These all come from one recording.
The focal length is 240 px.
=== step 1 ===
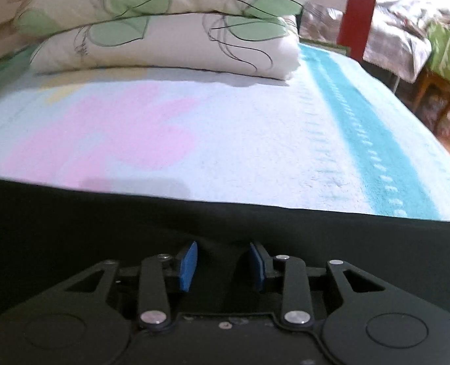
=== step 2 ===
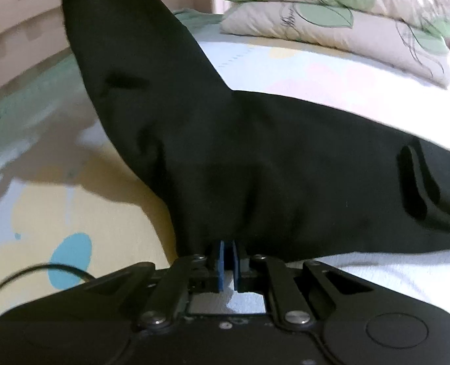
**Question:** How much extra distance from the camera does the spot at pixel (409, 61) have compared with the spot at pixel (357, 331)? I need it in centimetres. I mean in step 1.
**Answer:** around 84.2 cm

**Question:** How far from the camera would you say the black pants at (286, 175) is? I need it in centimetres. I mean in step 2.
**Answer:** around 16.4 cm

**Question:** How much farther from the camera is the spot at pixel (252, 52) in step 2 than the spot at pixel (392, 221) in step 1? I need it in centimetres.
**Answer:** 25.3 cm

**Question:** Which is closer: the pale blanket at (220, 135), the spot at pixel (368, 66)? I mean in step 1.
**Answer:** the pale blanket at (220, 135)

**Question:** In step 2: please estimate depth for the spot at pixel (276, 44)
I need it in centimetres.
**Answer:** around 46.6 cm

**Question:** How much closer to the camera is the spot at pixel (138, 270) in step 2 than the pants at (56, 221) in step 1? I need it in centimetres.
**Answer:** 6.4 cm

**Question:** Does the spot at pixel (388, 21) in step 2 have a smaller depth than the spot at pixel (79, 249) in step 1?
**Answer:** nope

